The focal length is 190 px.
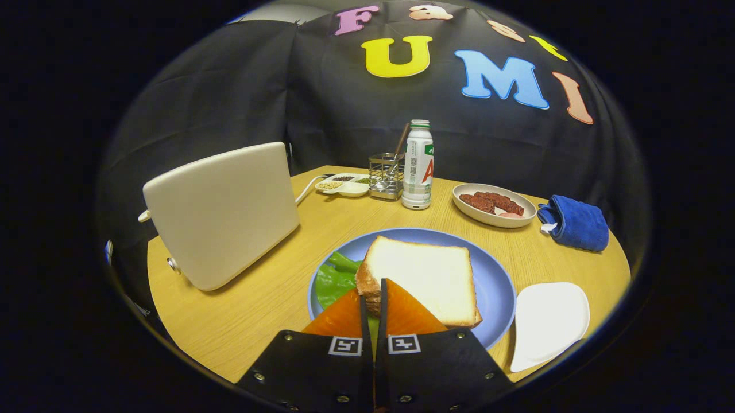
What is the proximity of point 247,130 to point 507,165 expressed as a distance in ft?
3.671

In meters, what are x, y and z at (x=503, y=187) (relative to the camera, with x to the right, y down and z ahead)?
(0.489, -0.115, 0.585)

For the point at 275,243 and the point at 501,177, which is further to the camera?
the point at 501,177

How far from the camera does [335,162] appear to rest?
2.772 ft

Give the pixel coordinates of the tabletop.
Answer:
(252, 310)

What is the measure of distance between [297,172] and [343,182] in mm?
622

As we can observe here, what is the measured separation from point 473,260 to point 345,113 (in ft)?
2.613

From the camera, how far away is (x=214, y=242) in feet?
0.481

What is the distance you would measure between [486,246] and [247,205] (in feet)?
1.131

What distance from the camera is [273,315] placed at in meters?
0.152

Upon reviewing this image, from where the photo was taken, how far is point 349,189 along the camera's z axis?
1.508 ft

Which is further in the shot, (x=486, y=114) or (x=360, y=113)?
(x=360, y=113)

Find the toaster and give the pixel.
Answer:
(224, 212)

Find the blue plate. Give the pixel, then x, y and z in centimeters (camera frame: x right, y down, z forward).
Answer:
[497,286], at (13.2, 8.9, 15.4)

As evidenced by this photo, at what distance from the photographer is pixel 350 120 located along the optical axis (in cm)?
71.6

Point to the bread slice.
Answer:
(428, 278)

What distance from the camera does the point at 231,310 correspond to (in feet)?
0.474

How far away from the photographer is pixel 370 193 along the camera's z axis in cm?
44.5

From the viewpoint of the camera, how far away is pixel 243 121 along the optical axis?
612 mm

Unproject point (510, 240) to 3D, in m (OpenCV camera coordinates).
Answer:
(0.242, 0.055, 0.266)

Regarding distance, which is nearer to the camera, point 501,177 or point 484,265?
point 484,265
